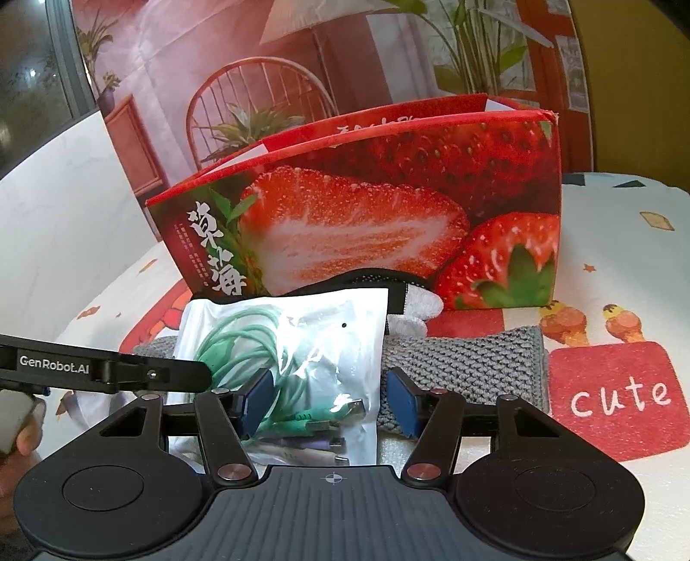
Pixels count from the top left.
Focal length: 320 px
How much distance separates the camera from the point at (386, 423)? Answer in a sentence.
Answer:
From the lens, the point at (386, 423) is about 137 mm away.
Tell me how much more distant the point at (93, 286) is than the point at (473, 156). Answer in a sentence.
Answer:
Taking the point at (473, 156) as the reference, the point at (93, 286) is farther away by 877 mm.
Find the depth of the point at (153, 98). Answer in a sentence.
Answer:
The z-distance from the camera to the point at (153, 98) is 649 mm.
